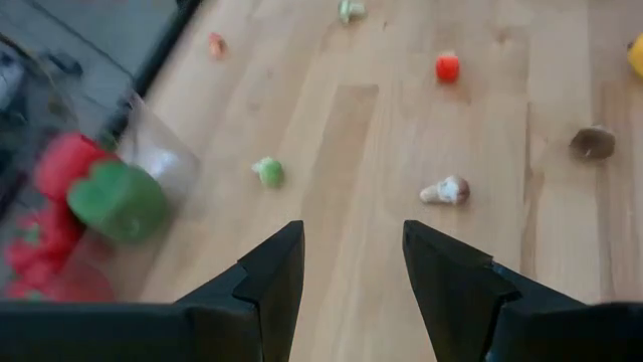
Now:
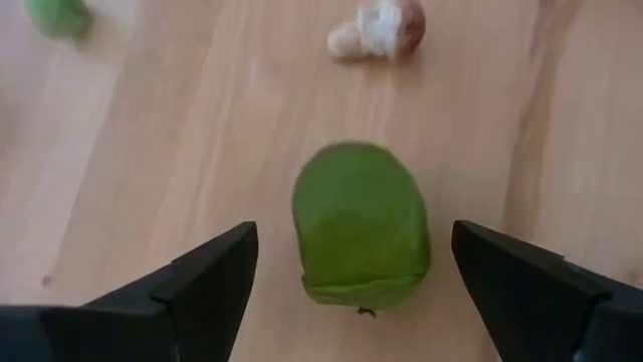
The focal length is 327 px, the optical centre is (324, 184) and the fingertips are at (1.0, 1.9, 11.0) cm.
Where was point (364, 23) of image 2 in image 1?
[440, 188]
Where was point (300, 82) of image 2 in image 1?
[406, 213]
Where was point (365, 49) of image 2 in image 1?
[440, 199]
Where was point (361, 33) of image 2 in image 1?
[439, 192]
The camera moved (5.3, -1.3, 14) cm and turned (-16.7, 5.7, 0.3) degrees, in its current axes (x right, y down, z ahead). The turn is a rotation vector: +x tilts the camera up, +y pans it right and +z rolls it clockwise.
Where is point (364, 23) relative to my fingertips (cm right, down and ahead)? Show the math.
In image 1: (440, 188)
Lens distortion: small
Without the rotation = (440, 188) rotated by (16.7, -5.7, -0.3) degrees = (408, 91)
Parallax in y = 91 - 23 = 68 px
Pixels from centre = 91 - 184 = -93 px
Depth = (focal length * move down - pixels from centre * move ahead) / parallax = (327 * (-1.3) - (-93) * 14) / 68 = (-425.1 - (-1302)) / 68 = 876.9 / 68 = 12.9 cm
Right of the camera = (x - centre x) * depth / focal length = (364 - 324) * 12.9 / 327 = 1.6 cm
Down from the camera = (y - centre y) * depth / focal length = (23 - 184) * 12.9 / 327 = -6.4 cm
Offset = (right, down, depth) - fingertips = (1.6, -6.4, 12.9) - (1.0, 1.9, 11.0) = (0.6, -8.3, 1.9) cm
Is that point where the fingertips would close? no
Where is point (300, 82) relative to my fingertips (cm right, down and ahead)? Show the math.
In image 1: (406, 213)
Lens distortion: small
Without the rotation = (406, 213) rotated by (16.7, -5.7, -0.3) degrees = (373, 117)
Parallax in x = 373 - 300 = 73 px
Pixels from centre = 373 - 324 = 49 px
Depth = (focal length * move right - pixels from centre * move ahead) / parallax = (327 * 5.3 - 49 * 14) / 73 = (1733.1 - 686) / 73 = 1047.1 / 73 = 14.3 cm
Right of the camera = (x - centre x) * depth / focal length = (300 - 324) * 14.3 / 327 = -1.0 cm
Down from the camera = (y - centre y) * depth / focal length = (82 - 184) * 14.3 / 327 = -4.5 cm
Offset = (right, down, depth) - fingertips = (-1.0, -4.5, 14.3) - (1.0, 1.9, 11.0) = (-2.0, -6.4, 3.3) cm
Is that point where the fingertips would close? no
